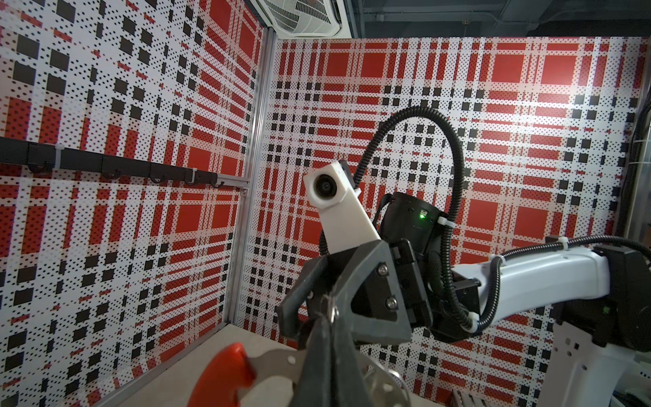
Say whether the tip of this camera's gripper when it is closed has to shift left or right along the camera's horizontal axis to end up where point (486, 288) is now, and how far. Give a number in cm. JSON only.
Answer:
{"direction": "right", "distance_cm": 18.0}

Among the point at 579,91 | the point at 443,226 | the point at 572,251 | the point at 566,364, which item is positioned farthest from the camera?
the point at 579,91

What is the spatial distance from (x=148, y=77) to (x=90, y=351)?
1.743 ft

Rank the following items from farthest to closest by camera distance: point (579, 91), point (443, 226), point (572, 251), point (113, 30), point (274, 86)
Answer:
point (274, 86) → point (579, 91) → point (113, 30) → point (572, 251) → point (443, 226)

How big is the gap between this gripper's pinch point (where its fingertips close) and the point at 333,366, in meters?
0.03

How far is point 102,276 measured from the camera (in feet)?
1.50

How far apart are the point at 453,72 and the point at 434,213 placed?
58.6cm

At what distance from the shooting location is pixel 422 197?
669 mm

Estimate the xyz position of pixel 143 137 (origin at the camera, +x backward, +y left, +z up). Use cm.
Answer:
(-46.9, 38.3, 12.2)

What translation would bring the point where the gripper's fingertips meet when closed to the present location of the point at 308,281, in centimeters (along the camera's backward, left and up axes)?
(-6.2, 1.4, 0.0)

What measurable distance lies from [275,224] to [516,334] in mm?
754

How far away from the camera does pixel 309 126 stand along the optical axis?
2.503 feet

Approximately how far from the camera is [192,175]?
55.4 centimetres

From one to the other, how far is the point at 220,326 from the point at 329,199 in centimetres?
80.0

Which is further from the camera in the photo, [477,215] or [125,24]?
[477,215]

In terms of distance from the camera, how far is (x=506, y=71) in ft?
2.02

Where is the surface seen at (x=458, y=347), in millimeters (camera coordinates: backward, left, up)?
(-645, -360, -386)

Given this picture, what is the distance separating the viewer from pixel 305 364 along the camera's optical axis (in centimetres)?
7.0

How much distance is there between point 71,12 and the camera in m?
0.34

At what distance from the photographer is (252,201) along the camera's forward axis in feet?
2.68

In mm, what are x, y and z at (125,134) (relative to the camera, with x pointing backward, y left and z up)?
(-439, 393, 119)

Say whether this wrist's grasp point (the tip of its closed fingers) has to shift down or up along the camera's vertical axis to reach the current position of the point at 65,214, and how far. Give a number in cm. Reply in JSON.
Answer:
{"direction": "up", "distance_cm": 3.1}

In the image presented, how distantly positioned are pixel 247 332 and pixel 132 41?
2.447 ft

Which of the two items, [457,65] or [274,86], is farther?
[274,86]

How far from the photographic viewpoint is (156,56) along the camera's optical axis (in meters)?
0.47

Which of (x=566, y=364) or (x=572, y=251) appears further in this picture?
(x=566, y=364)

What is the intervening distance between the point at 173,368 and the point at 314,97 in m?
0.81
